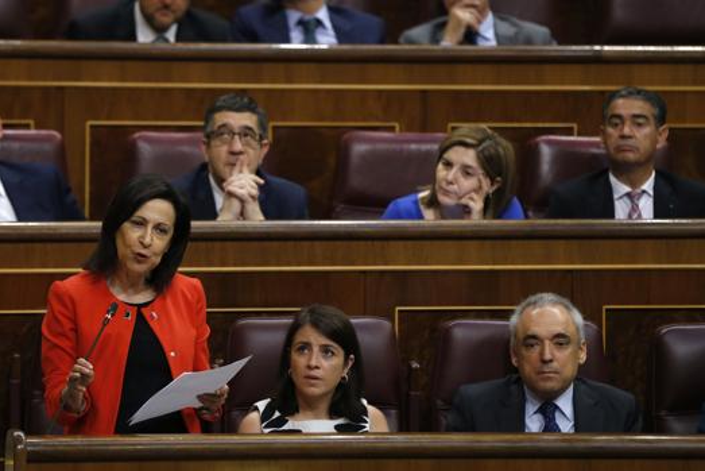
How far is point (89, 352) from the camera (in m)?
18.89
